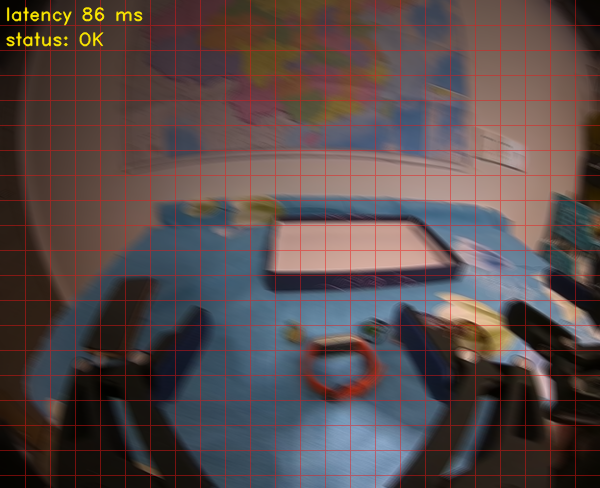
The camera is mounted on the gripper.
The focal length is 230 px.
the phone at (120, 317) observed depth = 21.6 cm
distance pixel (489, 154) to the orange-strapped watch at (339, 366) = 66.8 cm
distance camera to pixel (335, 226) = 45.0 cm
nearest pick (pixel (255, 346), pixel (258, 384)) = Pixel (258, 384)
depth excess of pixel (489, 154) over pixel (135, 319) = 23.7 cm
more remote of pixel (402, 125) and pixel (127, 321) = Pixel (402, 125)
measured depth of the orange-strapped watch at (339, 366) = 19.6 cm
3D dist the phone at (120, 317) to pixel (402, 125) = 63.4 cm
